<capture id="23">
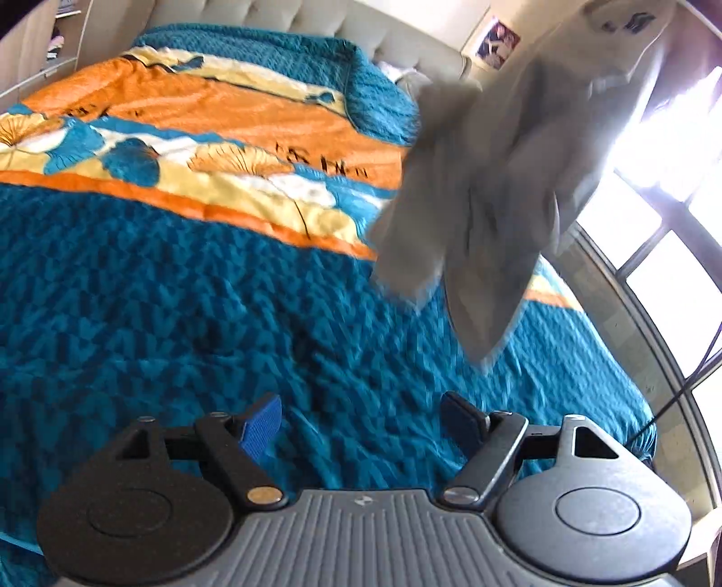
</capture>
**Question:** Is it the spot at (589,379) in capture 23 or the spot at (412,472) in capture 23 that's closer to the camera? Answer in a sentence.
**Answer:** Of the spot at (589,379) in capture 23 and the spot at (412,472) in capture 23, the lower depth value goes to the spot at (412,472) in capture 23.

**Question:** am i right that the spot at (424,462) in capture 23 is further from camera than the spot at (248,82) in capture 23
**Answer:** no

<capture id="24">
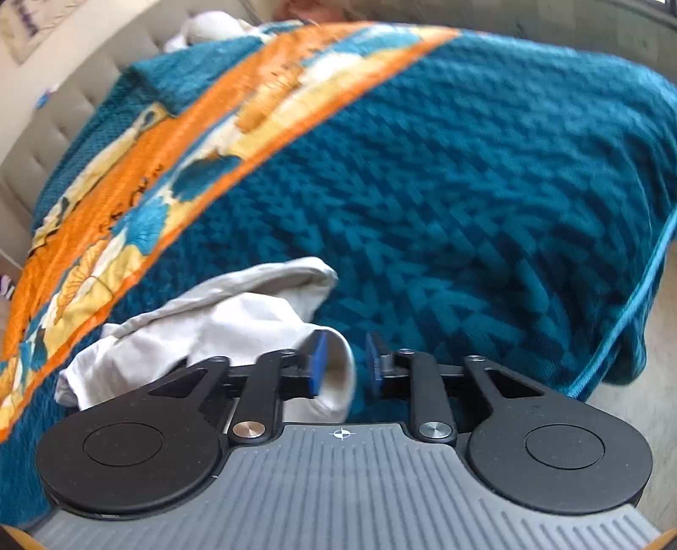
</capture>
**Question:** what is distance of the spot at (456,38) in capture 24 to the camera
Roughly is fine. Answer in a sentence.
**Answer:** The camera depth at the spot at (456,38) in capture 24 is 42 centimeters.

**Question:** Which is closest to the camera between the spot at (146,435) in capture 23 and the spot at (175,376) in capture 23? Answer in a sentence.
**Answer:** Of the two, the spot at (146,435) in capture 23 and the spot at (175,376) in capture 23, the one nearest the camera is the spot at (146,435) in capture 23.

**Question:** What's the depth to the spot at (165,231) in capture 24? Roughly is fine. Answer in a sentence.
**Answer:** As far as I can tell, the spot at (165,231) in capture 24 is 45 centimeters from the camera.

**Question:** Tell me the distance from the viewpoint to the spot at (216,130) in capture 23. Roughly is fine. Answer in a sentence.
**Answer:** The estimated depth of the spot at (216,130) in capture 23 from the camera is 59 centimeters.

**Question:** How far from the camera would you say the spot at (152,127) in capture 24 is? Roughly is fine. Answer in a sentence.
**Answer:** The depth of the spot at (152,127) in capture 24 is 98 centimeters.

